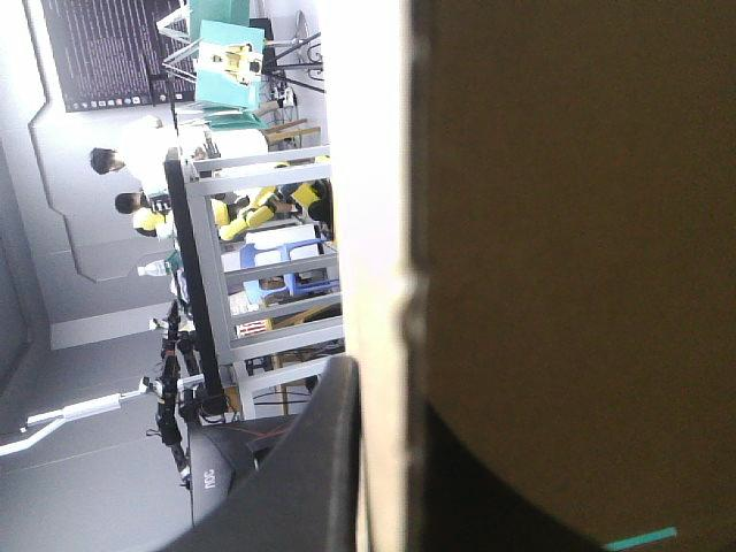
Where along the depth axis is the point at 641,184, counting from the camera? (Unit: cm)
~8.8 cm
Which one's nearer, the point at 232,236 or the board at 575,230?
the board at 575,230
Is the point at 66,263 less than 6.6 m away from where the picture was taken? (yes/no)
yes
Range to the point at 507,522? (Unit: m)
~0.063 m
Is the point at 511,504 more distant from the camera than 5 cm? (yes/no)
yes
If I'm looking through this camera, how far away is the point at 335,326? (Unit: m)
~1.768 m
